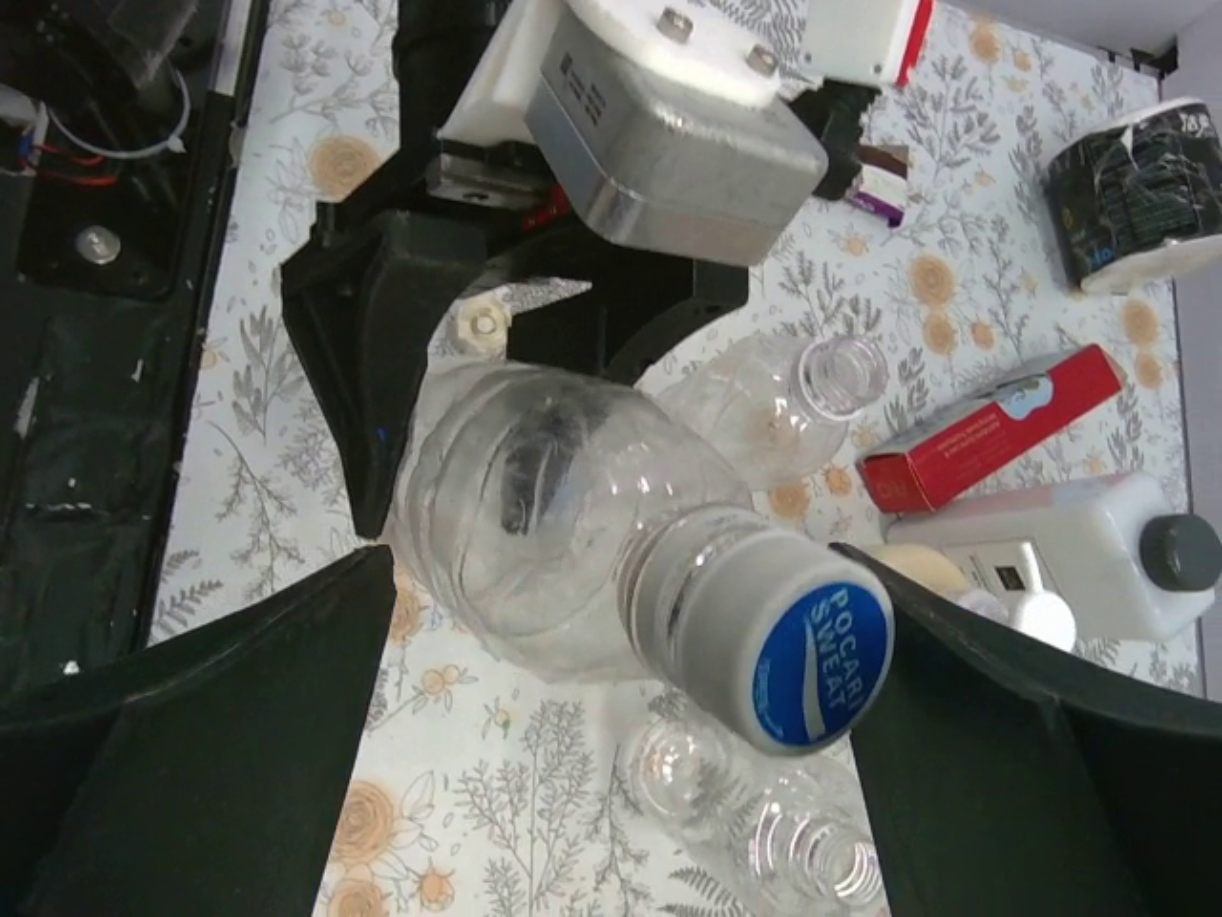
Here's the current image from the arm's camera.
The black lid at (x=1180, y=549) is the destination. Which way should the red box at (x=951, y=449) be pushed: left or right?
right

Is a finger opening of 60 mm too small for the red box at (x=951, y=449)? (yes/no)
no

